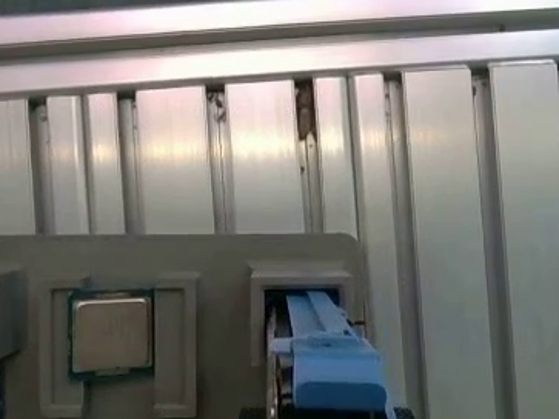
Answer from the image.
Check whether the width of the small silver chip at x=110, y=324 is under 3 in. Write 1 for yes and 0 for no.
1
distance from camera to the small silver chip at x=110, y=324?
25.5 cm.
